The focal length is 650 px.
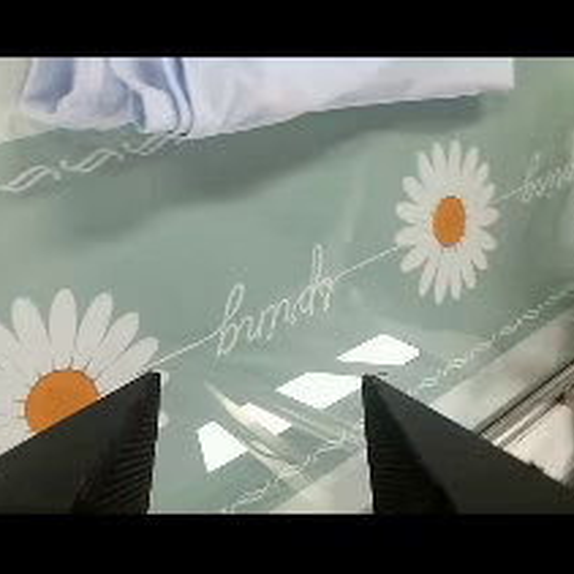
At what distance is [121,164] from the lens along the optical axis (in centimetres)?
33.6

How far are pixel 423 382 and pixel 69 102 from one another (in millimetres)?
317

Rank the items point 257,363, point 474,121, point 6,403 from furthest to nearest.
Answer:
point 474,121 → point 257,363 → point 6,403

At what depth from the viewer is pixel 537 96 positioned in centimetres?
54.7

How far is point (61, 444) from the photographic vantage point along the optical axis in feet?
0.280

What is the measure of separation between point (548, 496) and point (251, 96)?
337 millimetres

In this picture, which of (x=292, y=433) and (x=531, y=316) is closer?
(x=292, y=433)

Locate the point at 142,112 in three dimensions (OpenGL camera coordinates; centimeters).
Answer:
(-7.5, 9.1, -34.1)

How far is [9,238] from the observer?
30.5 cm

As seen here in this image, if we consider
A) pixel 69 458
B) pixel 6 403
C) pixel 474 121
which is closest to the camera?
pixel 69 458

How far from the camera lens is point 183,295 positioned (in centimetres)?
36.5

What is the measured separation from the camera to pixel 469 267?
0.514 m

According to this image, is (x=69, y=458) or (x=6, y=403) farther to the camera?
(x=6, y=403)

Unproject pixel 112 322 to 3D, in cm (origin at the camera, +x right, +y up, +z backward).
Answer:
(-9.1, -1.9, -34.1)

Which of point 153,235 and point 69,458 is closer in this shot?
point 69,458

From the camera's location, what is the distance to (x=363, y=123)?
43.5 cm

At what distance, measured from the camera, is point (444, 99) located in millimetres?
480

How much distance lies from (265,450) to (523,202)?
30.6 cm

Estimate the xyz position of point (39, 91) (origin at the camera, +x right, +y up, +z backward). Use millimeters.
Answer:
(-117, 93, -308)

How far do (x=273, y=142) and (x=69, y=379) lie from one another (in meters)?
0.180

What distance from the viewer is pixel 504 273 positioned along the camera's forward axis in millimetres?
543

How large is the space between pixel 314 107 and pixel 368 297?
13.3 centimetres

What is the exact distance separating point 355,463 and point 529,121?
12.32 inches
